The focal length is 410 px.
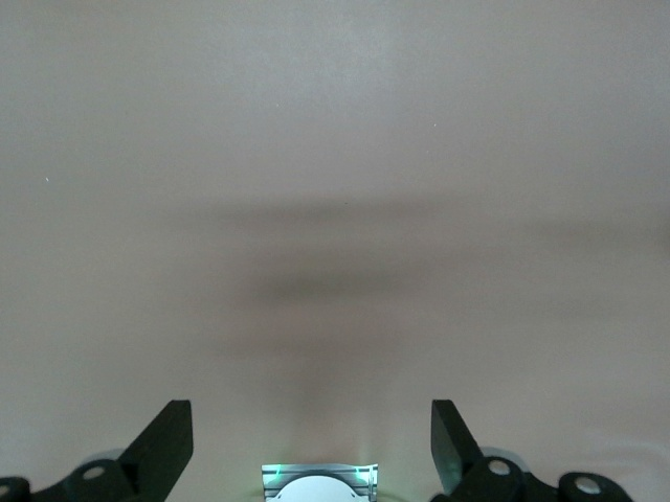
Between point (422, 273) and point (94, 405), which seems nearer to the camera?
point (422, 273)

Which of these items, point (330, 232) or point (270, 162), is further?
point (330, 232)

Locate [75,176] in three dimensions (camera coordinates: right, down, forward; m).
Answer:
(-0.336, -0.102, 0.515)

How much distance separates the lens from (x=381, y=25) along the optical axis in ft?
1.521

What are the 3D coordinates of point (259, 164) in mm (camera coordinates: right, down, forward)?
(-101, -116, 516)

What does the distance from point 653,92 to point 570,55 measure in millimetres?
118

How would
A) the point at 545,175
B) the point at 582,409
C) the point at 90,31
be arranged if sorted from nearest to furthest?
the point at 90,31 → the point at 545,175 → the point at 582,409

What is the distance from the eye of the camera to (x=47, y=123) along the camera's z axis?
492 mm

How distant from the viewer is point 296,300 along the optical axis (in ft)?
1.911

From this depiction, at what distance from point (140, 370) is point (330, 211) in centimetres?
38.3

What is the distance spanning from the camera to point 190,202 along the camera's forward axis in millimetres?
531

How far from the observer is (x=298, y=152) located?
51.1cm

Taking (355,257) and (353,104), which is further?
(355,257)

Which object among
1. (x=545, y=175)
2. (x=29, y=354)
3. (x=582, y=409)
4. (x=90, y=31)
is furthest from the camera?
(x=582, y=409)

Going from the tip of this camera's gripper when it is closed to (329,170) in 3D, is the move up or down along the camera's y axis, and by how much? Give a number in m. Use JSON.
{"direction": "up", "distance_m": 0.171}

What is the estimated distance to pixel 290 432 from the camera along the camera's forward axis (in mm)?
667

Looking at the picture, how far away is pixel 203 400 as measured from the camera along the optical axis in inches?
25.18

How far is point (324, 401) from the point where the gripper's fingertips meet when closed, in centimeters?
50.9

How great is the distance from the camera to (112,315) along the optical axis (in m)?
0.585

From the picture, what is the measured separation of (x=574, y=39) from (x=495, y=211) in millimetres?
218

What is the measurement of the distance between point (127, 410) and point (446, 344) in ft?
1.690

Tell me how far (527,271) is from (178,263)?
489 millimetres

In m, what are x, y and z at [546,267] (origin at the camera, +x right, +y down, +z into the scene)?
(0.296, 0.017, 0.572)

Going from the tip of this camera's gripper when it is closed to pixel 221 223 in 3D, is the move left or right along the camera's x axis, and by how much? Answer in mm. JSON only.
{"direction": "left", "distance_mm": 146}

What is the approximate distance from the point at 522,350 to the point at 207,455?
1.781ft

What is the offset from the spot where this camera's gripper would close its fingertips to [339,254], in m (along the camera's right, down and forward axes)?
(0.012, -0.063, 0.396)

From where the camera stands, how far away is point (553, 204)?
0.541 m
